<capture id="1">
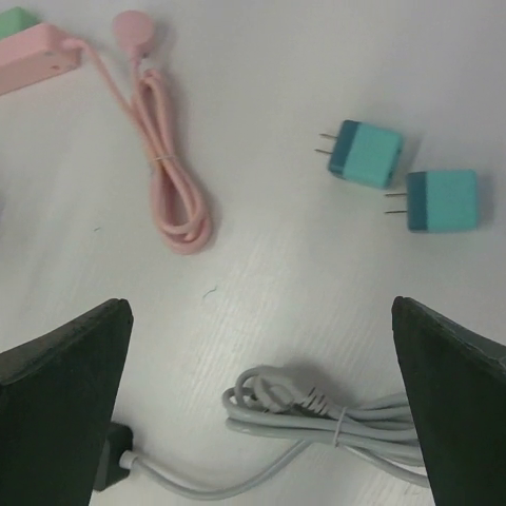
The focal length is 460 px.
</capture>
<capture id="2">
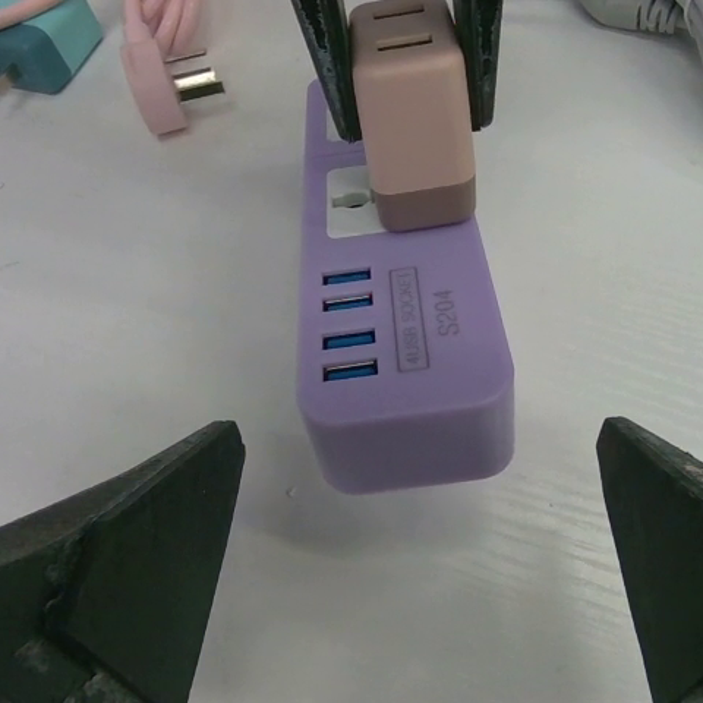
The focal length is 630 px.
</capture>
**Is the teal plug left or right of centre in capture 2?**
Left

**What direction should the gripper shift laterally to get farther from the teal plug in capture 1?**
Left

